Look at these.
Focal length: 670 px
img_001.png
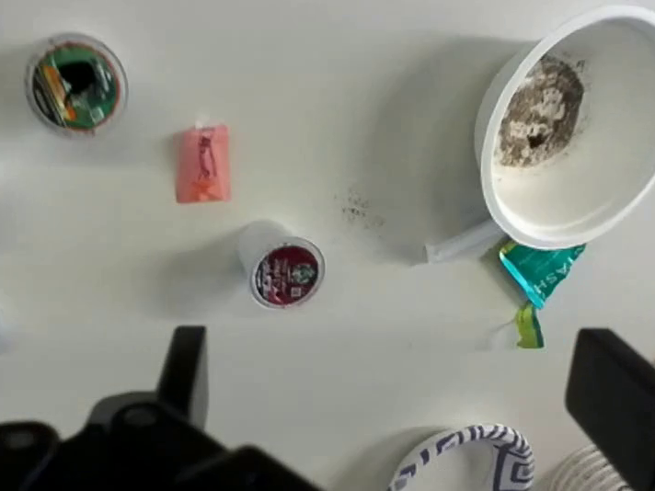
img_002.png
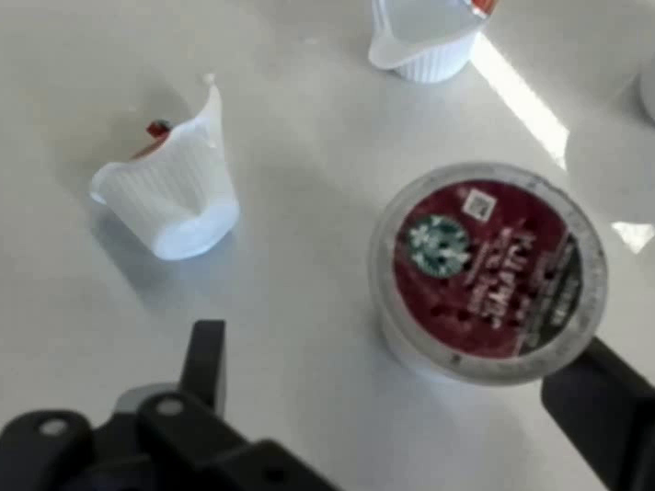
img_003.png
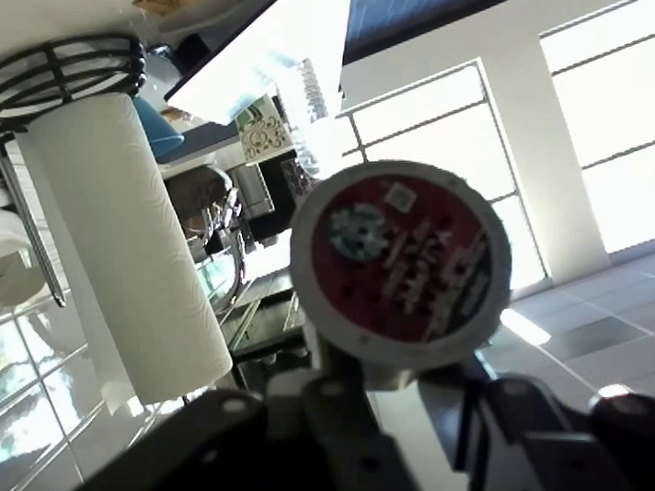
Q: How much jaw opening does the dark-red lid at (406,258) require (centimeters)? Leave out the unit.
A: 4.6
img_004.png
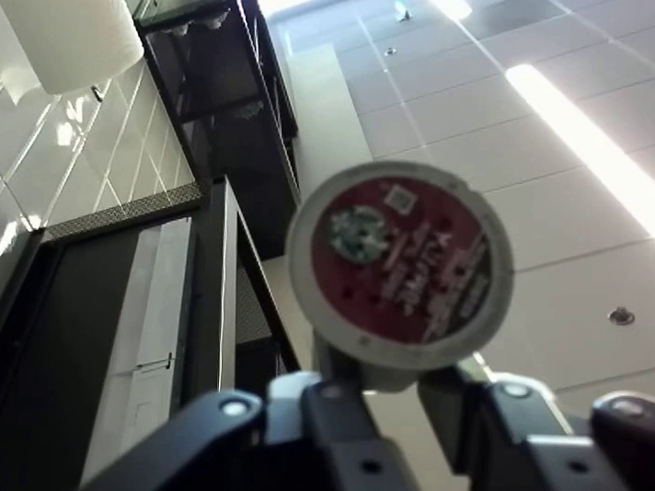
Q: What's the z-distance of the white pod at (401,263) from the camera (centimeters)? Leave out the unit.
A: 13.7
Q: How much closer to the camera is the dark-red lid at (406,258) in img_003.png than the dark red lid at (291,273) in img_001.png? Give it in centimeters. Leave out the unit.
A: 26.7
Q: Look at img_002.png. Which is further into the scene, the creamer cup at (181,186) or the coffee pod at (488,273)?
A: creamer cup
